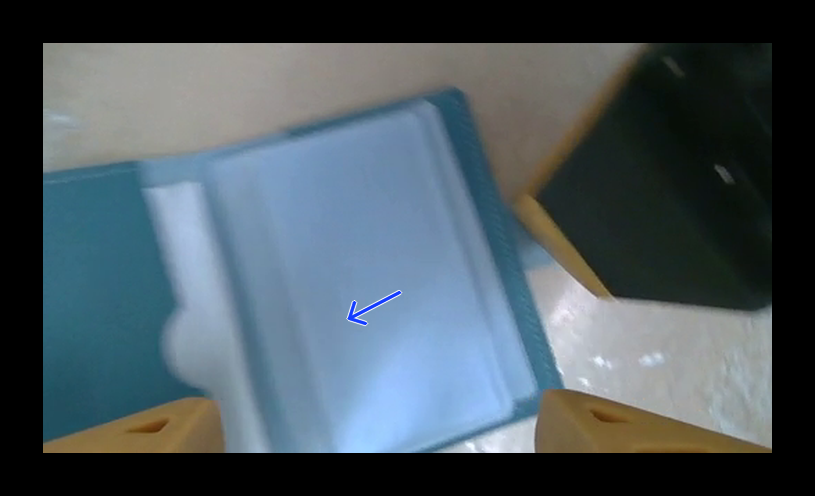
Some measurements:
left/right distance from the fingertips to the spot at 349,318 0.8 cm to the left
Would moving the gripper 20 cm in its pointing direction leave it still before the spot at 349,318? no
